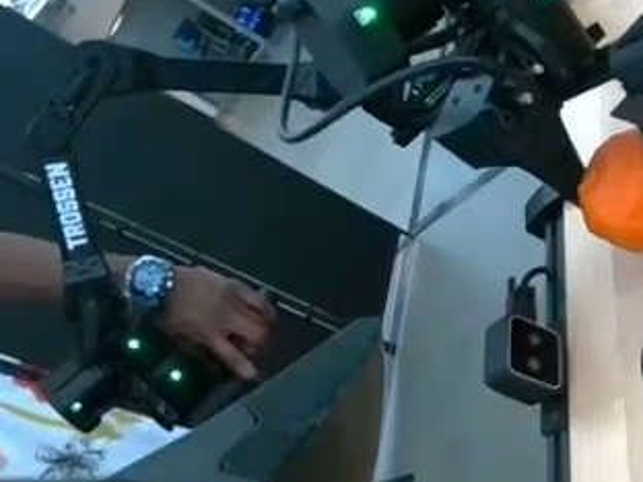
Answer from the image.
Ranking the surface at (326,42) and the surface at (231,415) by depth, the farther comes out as the surface at (326,42).
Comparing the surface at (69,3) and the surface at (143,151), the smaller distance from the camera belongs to the surface at (143,151).
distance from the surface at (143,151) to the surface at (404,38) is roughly 2.1 meters
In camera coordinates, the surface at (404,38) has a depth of 0.3 meters.
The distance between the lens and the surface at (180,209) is 2.3 meters.
